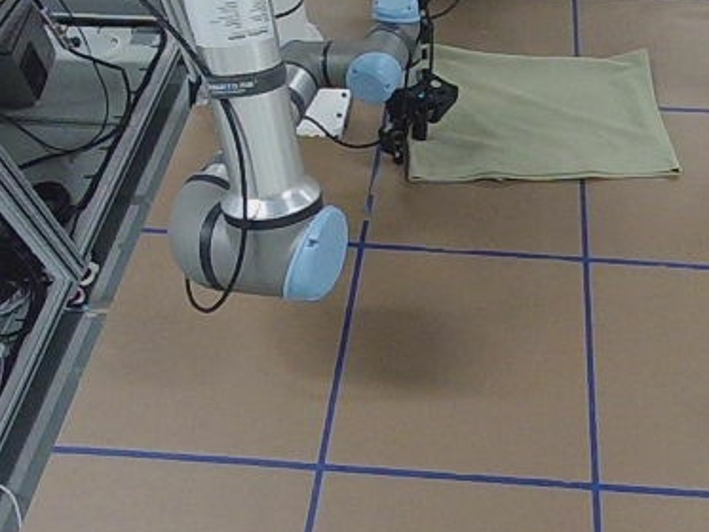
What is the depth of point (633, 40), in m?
1.587
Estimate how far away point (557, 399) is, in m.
1.080
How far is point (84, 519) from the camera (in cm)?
97.9
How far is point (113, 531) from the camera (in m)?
0.969
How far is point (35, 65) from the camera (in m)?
2.493
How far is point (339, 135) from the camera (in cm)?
140.1
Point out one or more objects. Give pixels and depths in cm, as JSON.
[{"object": "black box under rack", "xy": [14, 76], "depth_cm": 242.1}]
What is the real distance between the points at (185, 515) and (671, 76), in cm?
125.9
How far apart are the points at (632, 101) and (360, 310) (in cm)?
72.5
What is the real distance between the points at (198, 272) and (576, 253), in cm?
65.8
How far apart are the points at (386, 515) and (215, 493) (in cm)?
24.7
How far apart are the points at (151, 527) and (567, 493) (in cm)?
58.1
